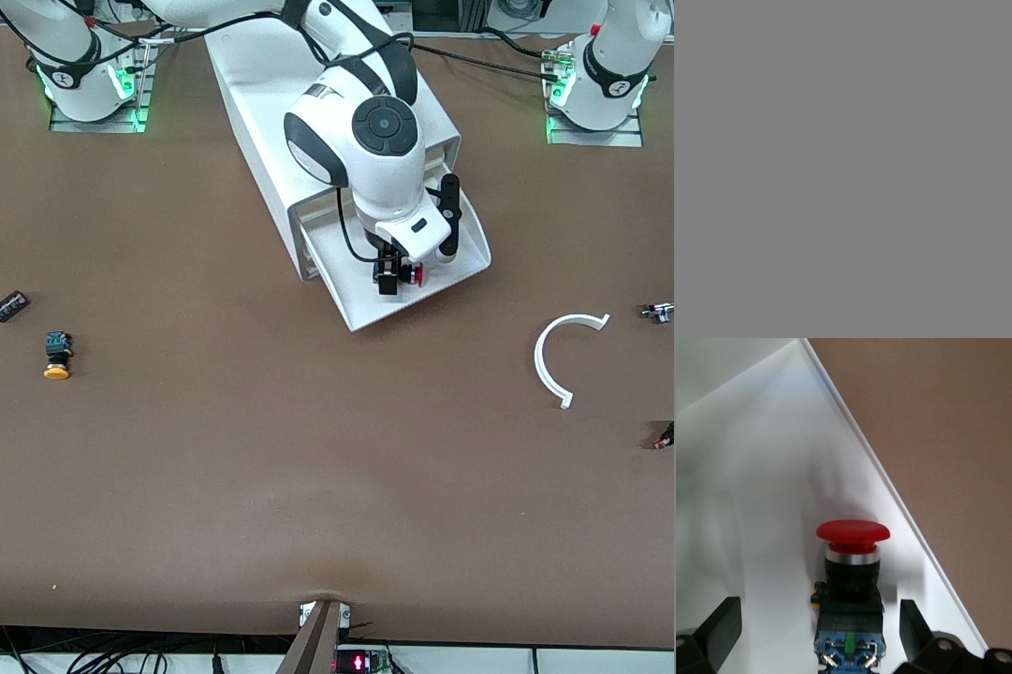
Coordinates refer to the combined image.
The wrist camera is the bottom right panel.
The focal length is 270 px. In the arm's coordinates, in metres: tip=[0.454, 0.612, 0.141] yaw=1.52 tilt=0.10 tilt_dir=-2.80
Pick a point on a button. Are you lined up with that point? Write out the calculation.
Button: pixel (849, 598)
Spot straight below the gripper: (823, 605)
Gap right in the picture ≈ 0.015 m
Gap up in the picture ≈ 0.014 m
Picture right, in the arm's axes = (cos(yaw), sin(yaw)) = (cos(1.52), sin(1.52)) = (0.051, 0.999)
Picture up, in the arm's axes = (-sin(yaw), cos(yaw)) = (-0.999, 0.051)
Move = gap right × picture right + gap up × picture up = 0.015 × (0.051, 0.999) + 0.014 × (-0.999, 0.051) = (-0.013, 0.016) m
Target = tip + move = (0.454, 0.612) + (-0.013, 0.016) = (0.441, 0.628) m
Length of the move = √((-0.013)² + 0.016²) = 0.021 m
Lined up (within 0.02 m)? 0.021 ≥ 0.02, so no
